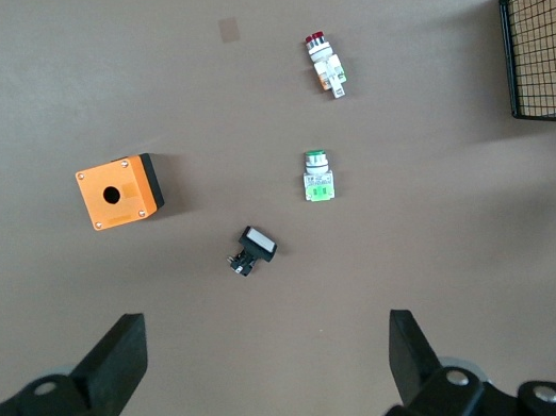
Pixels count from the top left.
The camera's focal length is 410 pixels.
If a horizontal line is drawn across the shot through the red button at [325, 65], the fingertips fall below it.
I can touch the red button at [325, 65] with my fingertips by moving 1.8 inches right, 6.0 inches up and 13.8 inches forward.
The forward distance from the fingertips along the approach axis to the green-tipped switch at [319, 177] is 14.5 inches.
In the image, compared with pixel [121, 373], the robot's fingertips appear higher.
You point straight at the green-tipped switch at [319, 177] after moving 1.5 inches right and 0.6 inches up.
